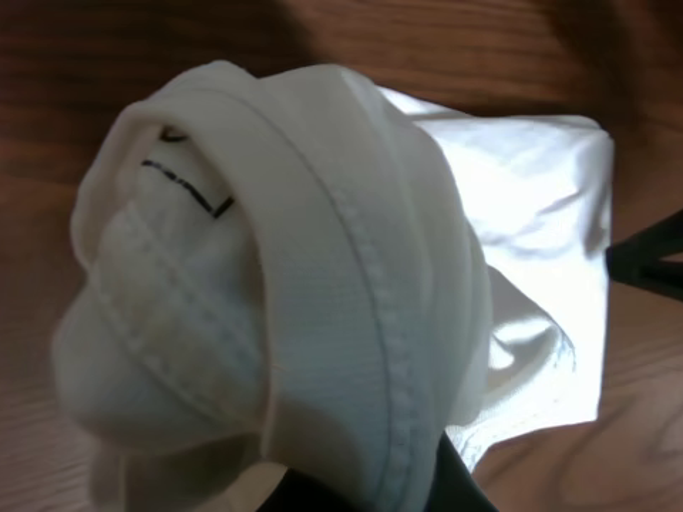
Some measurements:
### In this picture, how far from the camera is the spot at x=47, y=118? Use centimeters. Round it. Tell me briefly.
Somewhere near 20 centimetres.

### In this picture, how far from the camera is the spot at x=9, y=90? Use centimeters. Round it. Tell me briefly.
Somewhere near 20 centimetres.

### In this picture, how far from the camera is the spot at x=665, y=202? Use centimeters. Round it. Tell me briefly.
Somewhere near 31 centimetres.

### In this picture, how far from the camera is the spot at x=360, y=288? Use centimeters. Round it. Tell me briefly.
Somewhere near 7 centimetres.

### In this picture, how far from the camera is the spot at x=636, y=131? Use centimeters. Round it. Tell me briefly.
Somewhere near 30 centimetres.

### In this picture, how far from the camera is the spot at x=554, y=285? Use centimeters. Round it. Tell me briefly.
Somewhere near 26 centimetres.

